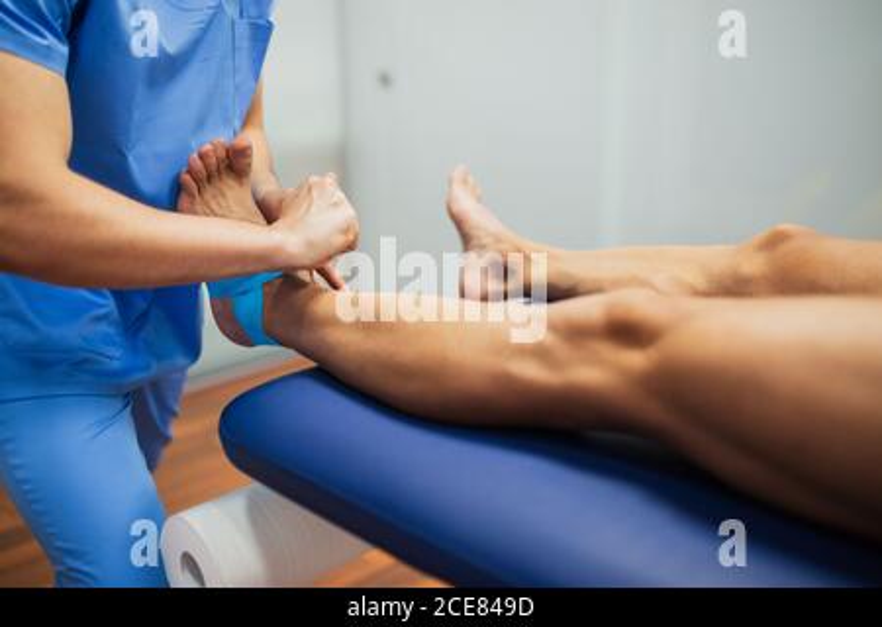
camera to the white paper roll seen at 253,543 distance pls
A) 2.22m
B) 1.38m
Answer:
A) 2.22m
